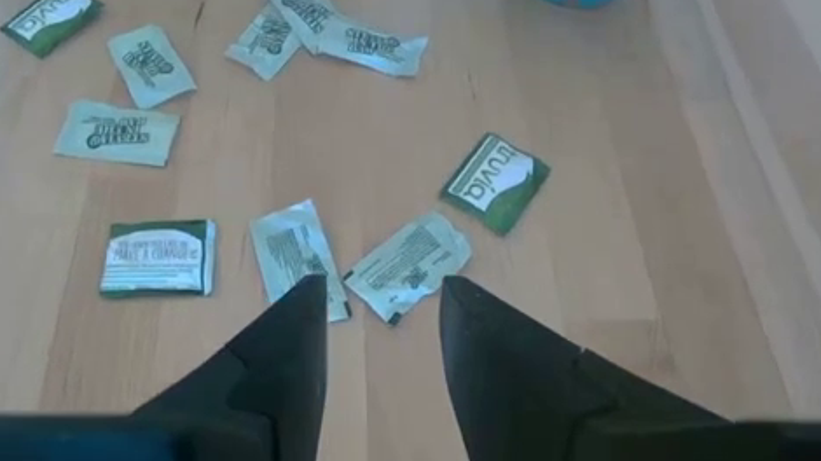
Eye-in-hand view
I'm wondering whether the green sachet located at (498, 178) is less wide than 20 millimetres.
A: No
B: Yes
=> A
How much distance separates the camera from the green sachet located at (498, 178)?
A: 299 millimetres
B: 195 millimetres
C: 704 millimetres
D: 459 millimetres
=> A
